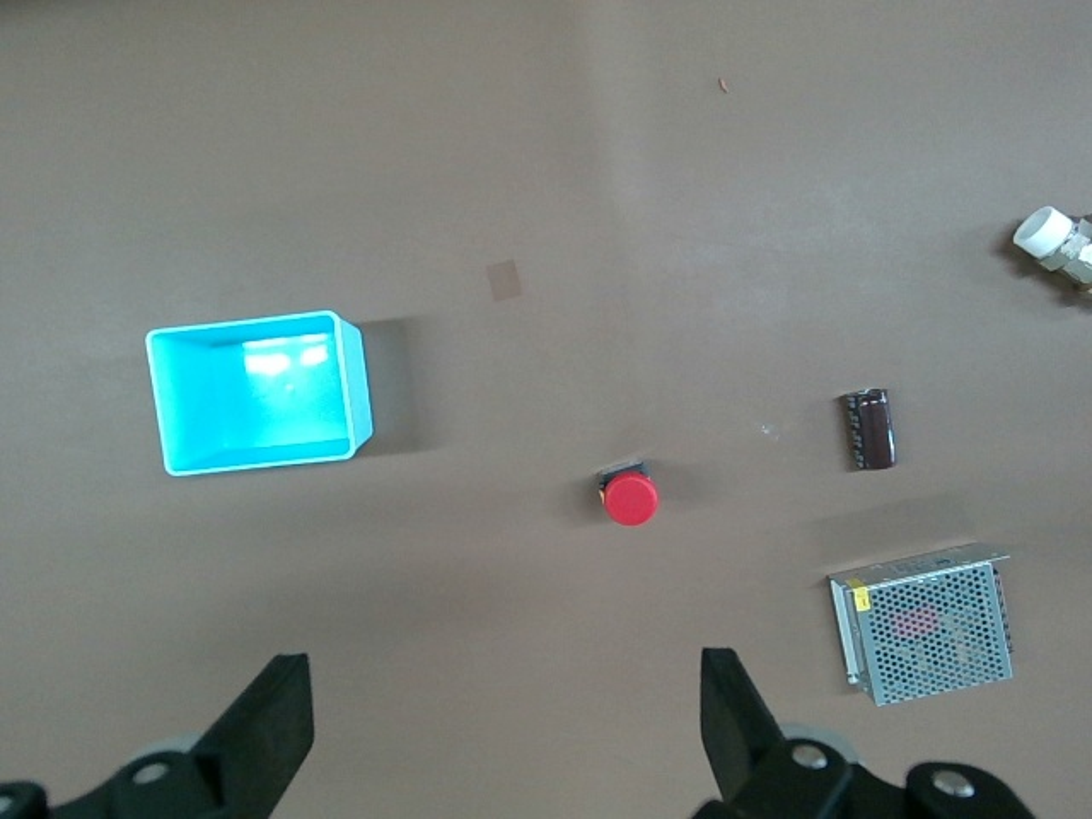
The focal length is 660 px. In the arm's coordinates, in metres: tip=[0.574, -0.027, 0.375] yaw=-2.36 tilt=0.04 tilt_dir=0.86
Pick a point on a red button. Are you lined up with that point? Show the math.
Red button: at (630, 497)
Going straight down, the gripper lands at: (559, 449)
Error right in the picture: about 0.053 m
Error up in the picture: about -0.026 m
Picture right, in the arm's axes = (cos(yaw), sin(yaw)) = (cos(-2.36), sin(-2.36)) = (-0.710, -0.704)
Picture up, in the arm's axes = (-sin(yaw), cos(yaw)) = (0.704, -0.710)
Move = error right * picture right + error up * picture up = 0.053 * (-0.710, -0.704) + (-0.026) * (0.704, -0.710) = (-0.056, -0.019) m
Target = tip + move = (0.574, -0.027) + (-0.056, -0.019) = (0.518, -0.046) m
Length of the move = sqrt((-0.056)^2 + (-0.019)^2) = 0.059 m
Lined up (within 0.02 m)? 0.059 >= 0.02, so no
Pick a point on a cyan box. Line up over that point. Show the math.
Cyan box: at (355, 388)
Going straight down, the gripper lands at: (559, 449)
Error right in the picture: about -0.154 m
Error up in the picture: about 0.055 m
Picture right, in the arm's axes = (cos(yaw), sin(yaw)) = (cos(-2.36), sin(-2.36)) = (-0.710, -0.704)
Picture up, in the arm's axes = (-sin(yaw), cos(yaw)) = (0.704, -0.710)
Move = error right * picture right + error up * picture up = -0.154 * (-0.710, -0.704) + 0.055 * (0.704, -0.710) = (0.148, 0.069) m
Target = tip + move = (0.574, -0.027) + (0.148, 0.069) = (0.722, 0.042) m
Length of the move = sqrt(0.148^2 + 0.069^2) = 0.163 m
Lined up already (within 0.02 m)? 0.163 >= 0.02, so no
